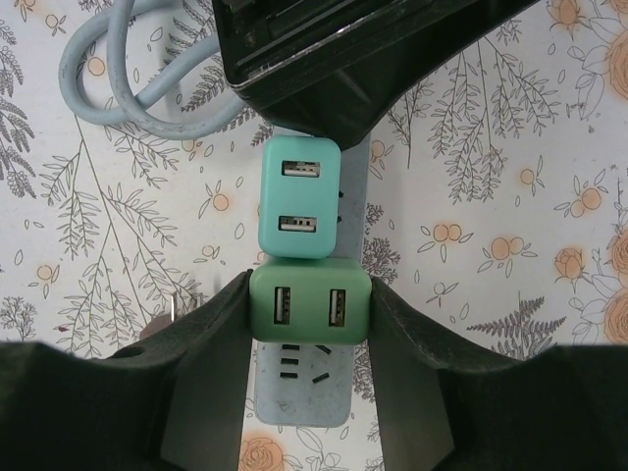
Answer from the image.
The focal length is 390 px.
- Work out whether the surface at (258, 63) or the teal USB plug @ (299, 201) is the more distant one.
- the teal USB plug @ (299, 201)
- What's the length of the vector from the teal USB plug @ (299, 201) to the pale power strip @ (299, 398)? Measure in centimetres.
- 9.6 cm
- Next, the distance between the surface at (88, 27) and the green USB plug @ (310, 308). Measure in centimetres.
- 17.5 cm
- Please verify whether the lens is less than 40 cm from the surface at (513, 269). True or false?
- true
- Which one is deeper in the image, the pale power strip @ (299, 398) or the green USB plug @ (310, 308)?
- the pale power strip
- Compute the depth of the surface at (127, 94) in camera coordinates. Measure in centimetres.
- 16.9 cm
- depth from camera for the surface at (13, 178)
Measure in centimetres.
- 19.1 cm
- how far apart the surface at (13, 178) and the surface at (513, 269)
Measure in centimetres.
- 27.2 cm
